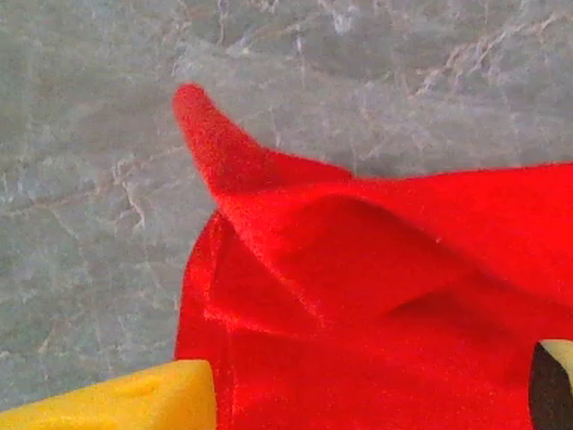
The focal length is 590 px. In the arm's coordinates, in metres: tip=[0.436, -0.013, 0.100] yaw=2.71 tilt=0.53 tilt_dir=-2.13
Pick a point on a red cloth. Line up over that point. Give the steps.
Red cloth: pixel (365, 314)
Spot straight below the gripper: (353, 293)
Error right in the image ≈ 0.003 m
Error up in the image ≈ -0.007 m
Image right, in the arm's axes = (cos(yaw), sin(yaw)) = (cos(2.71), sin(2.71)) = (-0.908, 0.418)
Image up, in the arm's axes = (-sin(yaw), cos(yaw)) = (-0.418, -0.908)
Move = error right × image right + error up × image up = 0.003 × (-0.908, 0.418) + (-0.007) × (-0.418, -0.908) = (0.000, 0.008) m
New position = tip + move = (0.436, -0.013) + (0.000, 0.008) = (0.436, -0.005) m
Length of the move = √(0.000² + 0.008²) = 0.008 m
Lined up before moving (within 0.02 m)? 0.008 < 0.02, so yes
